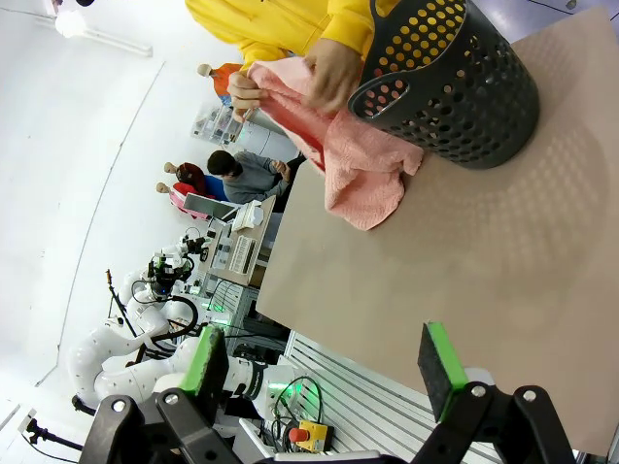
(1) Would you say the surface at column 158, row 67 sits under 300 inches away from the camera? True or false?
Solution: True
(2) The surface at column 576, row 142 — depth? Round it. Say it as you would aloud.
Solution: Fourteen inches
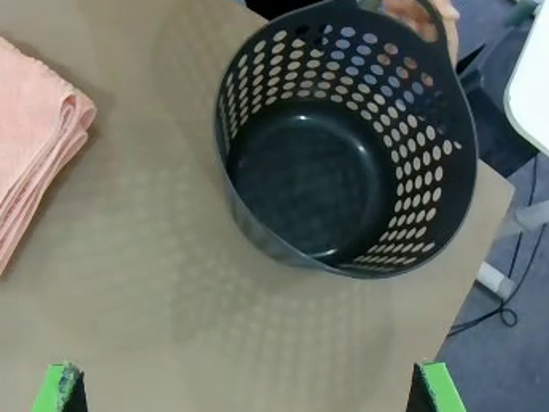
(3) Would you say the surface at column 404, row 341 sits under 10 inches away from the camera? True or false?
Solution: False
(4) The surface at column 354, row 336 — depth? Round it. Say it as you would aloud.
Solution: Twenty-six inches
